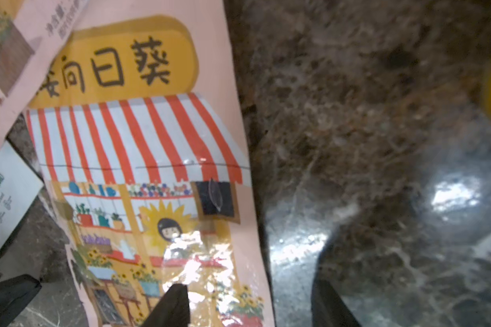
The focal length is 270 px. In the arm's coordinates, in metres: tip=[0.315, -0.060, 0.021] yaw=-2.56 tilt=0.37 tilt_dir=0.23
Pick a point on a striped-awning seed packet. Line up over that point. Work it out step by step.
Striped-awning seed packet: pixel (135, 118)
Spot straight below the gripper: (260, 272)
Error right in the image ≈ -0.048 m
Error up in the image ≈ 0.055 m
Image right, in the arm's axes = (cos(yaw), sin(yaw)) = (cos(-2.56), sin(-2.56)) = (-0.836, -0.549)
Image up, in the arm's axes = (-sin(yaw), cos(yaw)) = (0.549, -0.836)
Move = error right × image right + error up × image up = -0.048 × (-0.836, -0.549) + 0.055 × (0.549, -0.836) = (0.070, -0.020) m
Target = tip + move = (0.315, -0.060) + (0.070, -0.020) = (0.385, -0.080) m
Distance to move = √(0.070² + (-0.020)²) = 0.073 m
Lined up before the move (within 0.02 m)? 0.073 ≥ 0.02, so no
